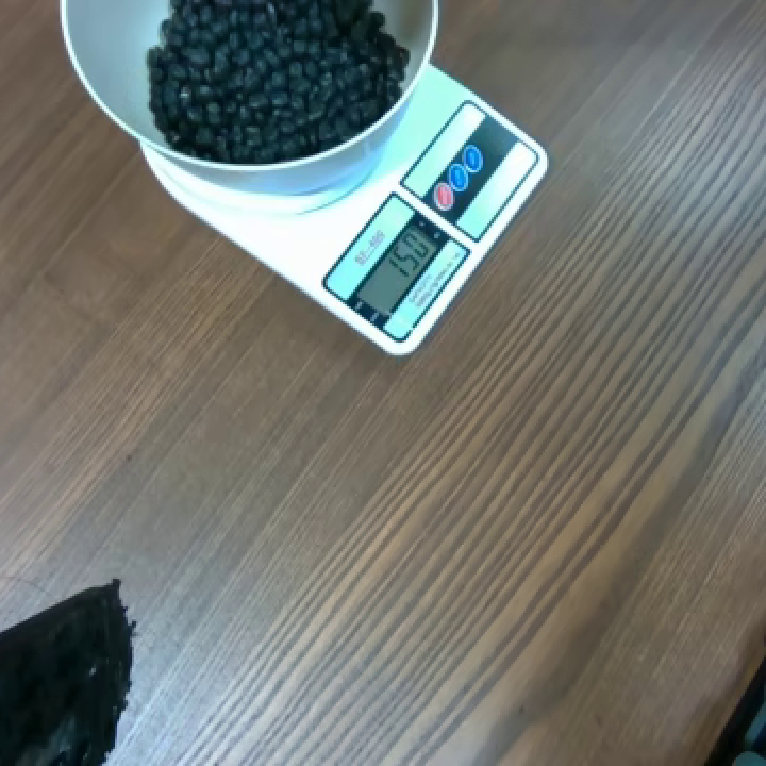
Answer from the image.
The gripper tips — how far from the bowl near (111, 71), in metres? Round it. 0.34
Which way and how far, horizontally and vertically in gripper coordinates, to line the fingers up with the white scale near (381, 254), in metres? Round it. left: 0.05 and down: 0.03
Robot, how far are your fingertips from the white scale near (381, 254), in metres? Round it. 0.31
